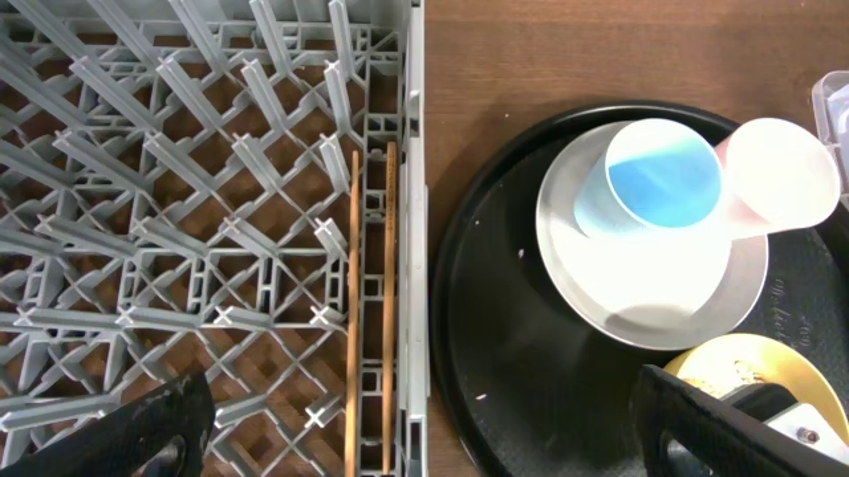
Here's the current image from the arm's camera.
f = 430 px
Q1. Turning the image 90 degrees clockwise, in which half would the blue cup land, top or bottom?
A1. bottom

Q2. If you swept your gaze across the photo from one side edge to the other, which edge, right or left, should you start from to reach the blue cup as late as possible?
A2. left

